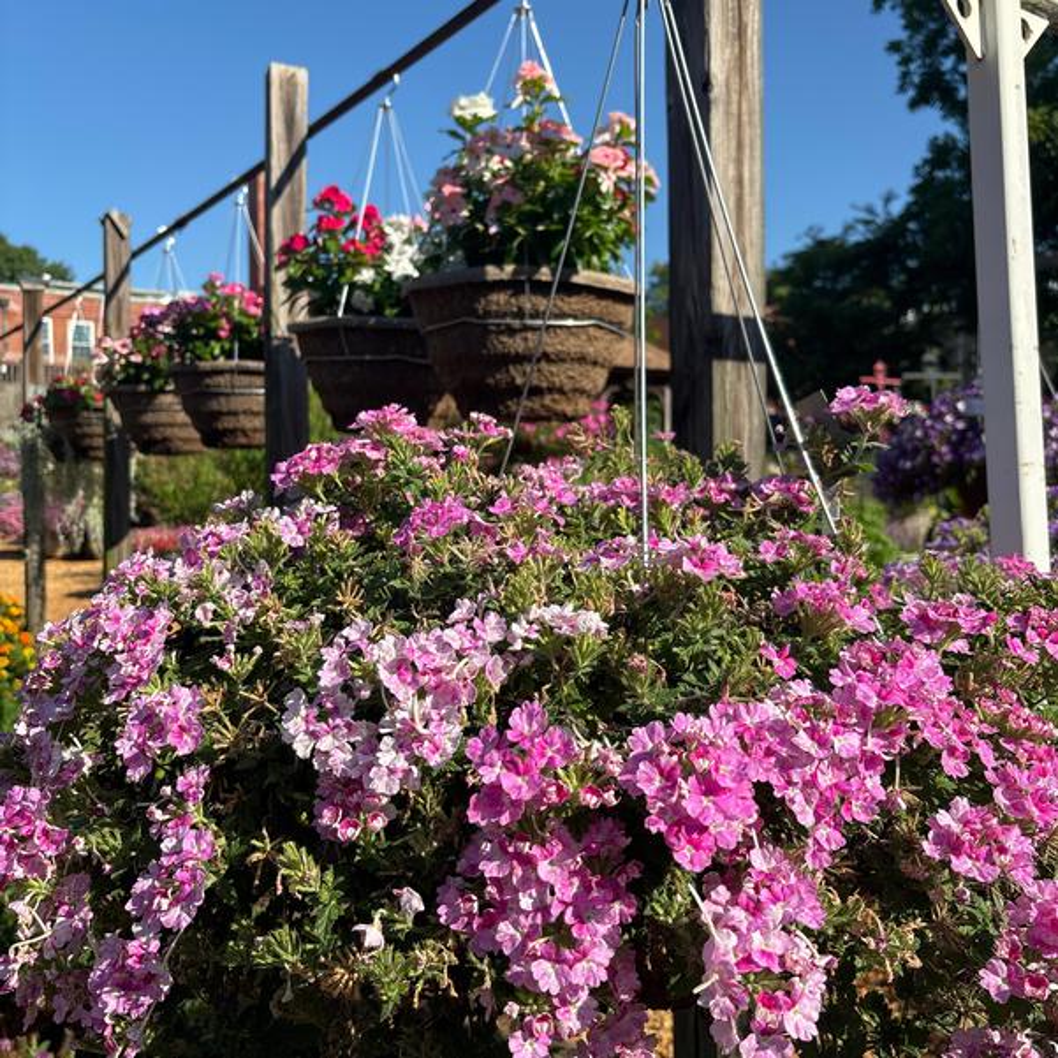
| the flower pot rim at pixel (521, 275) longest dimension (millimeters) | 316 |
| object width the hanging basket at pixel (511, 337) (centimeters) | 28.3 |
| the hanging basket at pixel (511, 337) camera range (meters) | 2.413 |
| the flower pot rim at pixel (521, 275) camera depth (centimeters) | 241.6 |
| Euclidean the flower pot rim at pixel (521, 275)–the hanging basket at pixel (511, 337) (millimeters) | 88 |
